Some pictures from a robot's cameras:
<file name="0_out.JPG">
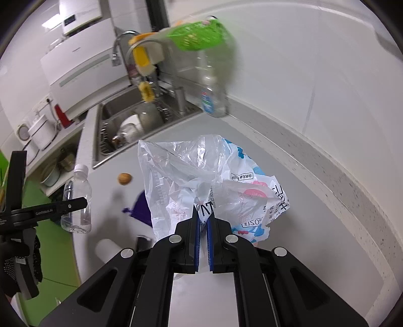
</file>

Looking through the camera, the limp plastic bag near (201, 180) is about 12.3 cm away.
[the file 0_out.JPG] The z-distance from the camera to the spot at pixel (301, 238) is 20.2 cm.
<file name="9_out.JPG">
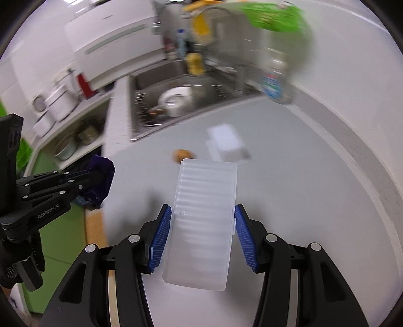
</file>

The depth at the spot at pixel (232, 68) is 39.0 cm.
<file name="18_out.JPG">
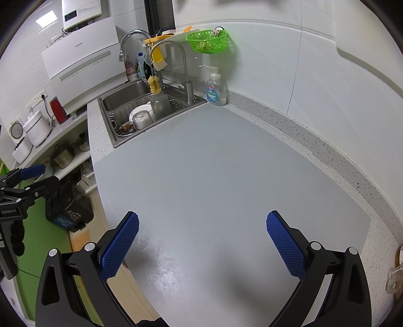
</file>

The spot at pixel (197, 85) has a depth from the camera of 65.0 cm.
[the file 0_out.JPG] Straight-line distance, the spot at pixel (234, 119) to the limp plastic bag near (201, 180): 35.8 cm.
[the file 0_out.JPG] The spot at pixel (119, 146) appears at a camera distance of 54.2 cm.
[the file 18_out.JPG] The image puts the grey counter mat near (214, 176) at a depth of 35.4 cm.
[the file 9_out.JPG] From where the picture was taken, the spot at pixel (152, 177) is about 28.4 cm away.
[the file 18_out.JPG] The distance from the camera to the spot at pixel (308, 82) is 28.2 cm.
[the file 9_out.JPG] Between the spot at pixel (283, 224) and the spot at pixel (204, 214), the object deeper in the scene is the spot at pixel (283, 224).
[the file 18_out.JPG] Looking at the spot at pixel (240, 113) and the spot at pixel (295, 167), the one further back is the spot at pixel (240, 113).
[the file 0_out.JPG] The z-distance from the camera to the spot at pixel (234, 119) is 43.1 cm.
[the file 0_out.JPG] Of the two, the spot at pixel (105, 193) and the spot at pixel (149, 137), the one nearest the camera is the spot at pixel (105, 193).
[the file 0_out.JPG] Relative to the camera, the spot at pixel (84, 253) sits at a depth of 22.4 cm.
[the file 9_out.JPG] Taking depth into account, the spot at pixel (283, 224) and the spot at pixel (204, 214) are 15.5 cm apart.
